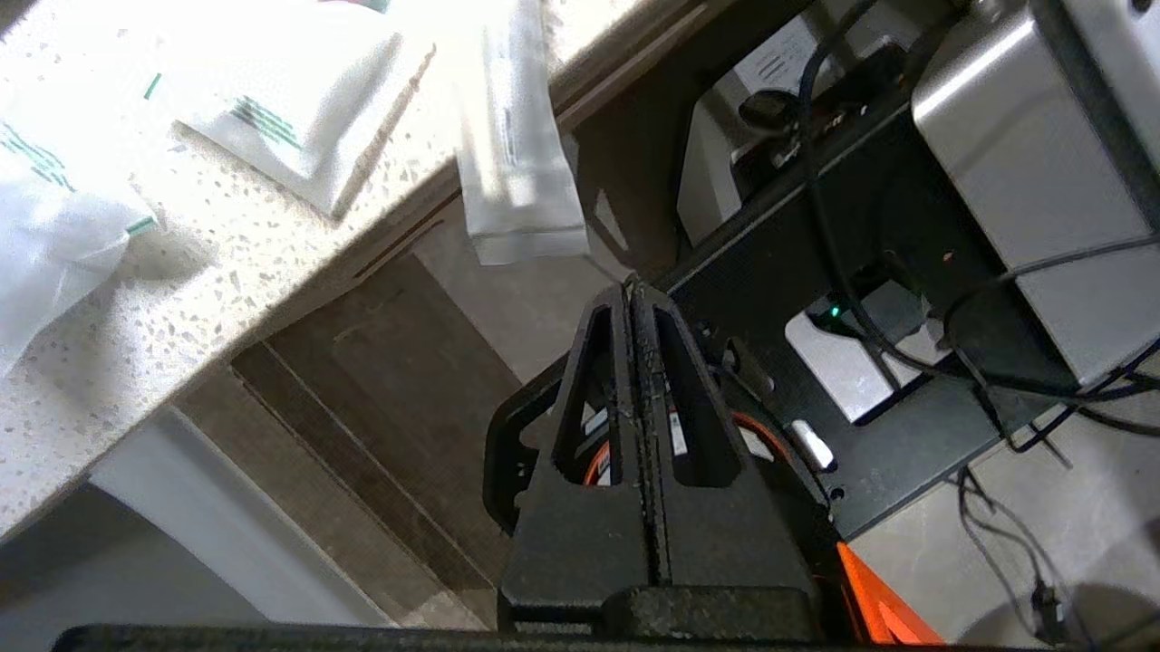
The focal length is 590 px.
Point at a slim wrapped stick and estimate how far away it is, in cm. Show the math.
Position in the image: (517, 155)
Endpoints: (461, 140), (555, 122)
Span in pixels = sqrt((555 - 461)^2 + (140 - 122)^2) = 96 px
Actual span ≈ 3.3 cm
Depth = focal length * actual span / span in pixels = 590 * 3.3 / 96 = 20.3 cm
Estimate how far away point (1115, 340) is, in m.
0.24
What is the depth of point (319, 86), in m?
0.20
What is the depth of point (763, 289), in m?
0.24
